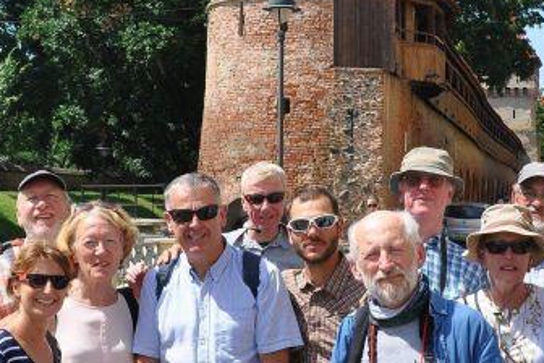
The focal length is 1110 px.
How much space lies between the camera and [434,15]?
33.3m

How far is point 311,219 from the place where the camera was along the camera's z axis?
13.3 feet

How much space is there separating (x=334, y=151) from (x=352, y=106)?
1.40 metres

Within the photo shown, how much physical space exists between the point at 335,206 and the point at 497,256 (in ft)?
2.10

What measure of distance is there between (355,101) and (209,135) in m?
4.82

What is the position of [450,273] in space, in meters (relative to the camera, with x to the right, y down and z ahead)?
(0.71, 0.36, 4.36)

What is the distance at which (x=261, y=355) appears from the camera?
388cm

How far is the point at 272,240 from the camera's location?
5044mm

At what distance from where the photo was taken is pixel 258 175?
15.7ft

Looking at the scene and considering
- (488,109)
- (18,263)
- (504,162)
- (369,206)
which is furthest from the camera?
(504,162)

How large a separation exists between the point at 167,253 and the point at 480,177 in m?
51.3

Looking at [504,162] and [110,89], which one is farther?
[504,162]

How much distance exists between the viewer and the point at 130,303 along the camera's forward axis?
4136 mm

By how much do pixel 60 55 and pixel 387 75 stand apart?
42.7ft

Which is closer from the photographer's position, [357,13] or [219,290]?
[219,290]

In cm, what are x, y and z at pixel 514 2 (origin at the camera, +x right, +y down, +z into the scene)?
(921, -681, 4177)

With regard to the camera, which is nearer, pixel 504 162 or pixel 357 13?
pixel 357 13

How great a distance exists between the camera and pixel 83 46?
3892 centimetres

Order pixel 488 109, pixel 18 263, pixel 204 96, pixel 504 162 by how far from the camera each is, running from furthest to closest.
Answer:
pixel 504 162
pixel 488 109
pixel 204 96
pixel 18 263

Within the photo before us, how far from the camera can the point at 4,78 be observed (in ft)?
134

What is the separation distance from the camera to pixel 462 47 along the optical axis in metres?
41.8

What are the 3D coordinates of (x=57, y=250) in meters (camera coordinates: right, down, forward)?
(-0.73, 0.24, 3.85)

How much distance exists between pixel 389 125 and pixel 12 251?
1079 inches
